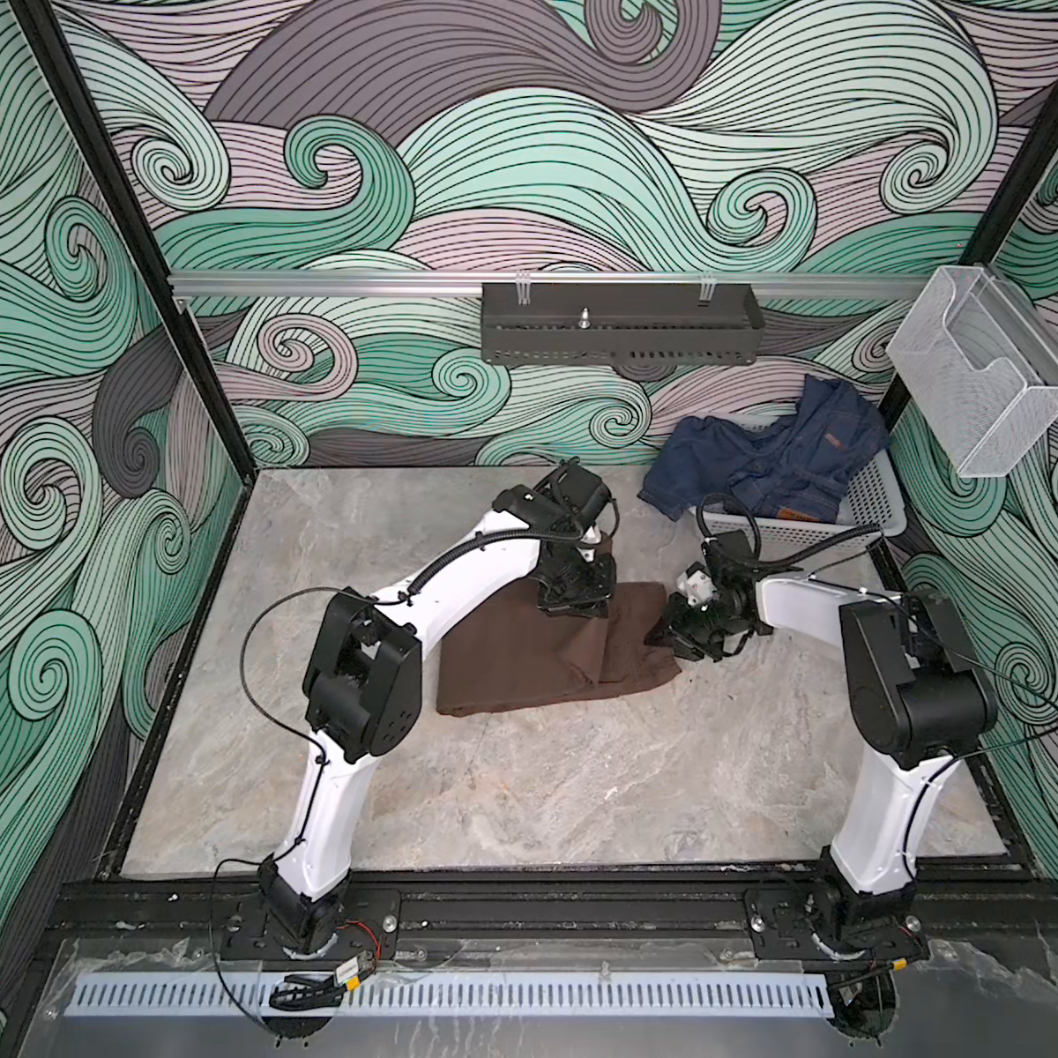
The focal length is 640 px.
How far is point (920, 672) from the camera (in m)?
0.544
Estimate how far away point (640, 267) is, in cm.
98.4
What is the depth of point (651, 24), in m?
0.756
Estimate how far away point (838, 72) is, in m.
0.797
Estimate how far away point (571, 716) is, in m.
0.927
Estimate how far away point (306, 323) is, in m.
1.050
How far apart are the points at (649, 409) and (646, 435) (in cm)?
6.4
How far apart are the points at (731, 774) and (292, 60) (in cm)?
106.7
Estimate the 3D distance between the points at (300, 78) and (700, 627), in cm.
87.2
